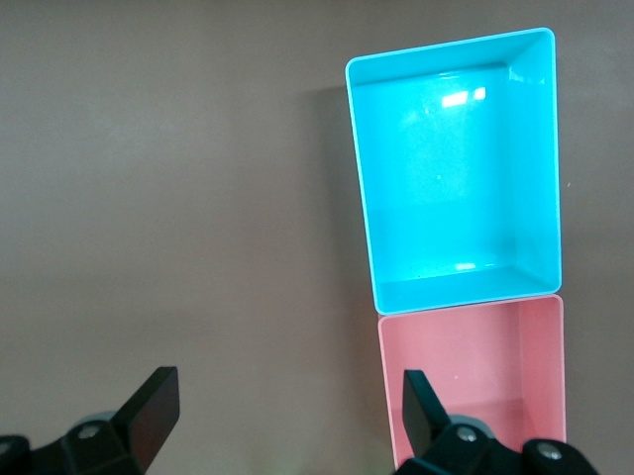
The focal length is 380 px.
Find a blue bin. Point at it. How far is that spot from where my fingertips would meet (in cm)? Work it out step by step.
Where the fingertips would meet: at (294, 378), depth ≈ 16.4 cm
Blue bin: at (454, 119), depth ≈ 53.3 cm
Forward = object depth − fingertip depth = 53.3 − 16.4 = 36.9 cm
Right of the fingertips ≈ 19.9 cm
Down from the fingertips ≈ -22.7 cm
Distance = √(forward² + right² + down²) = √(36.9² + 19.9² + (-22.7)²) = 47.7 cm
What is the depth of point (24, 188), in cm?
56.5
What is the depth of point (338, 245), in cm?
56.7
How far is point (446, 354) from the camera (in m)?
0.578
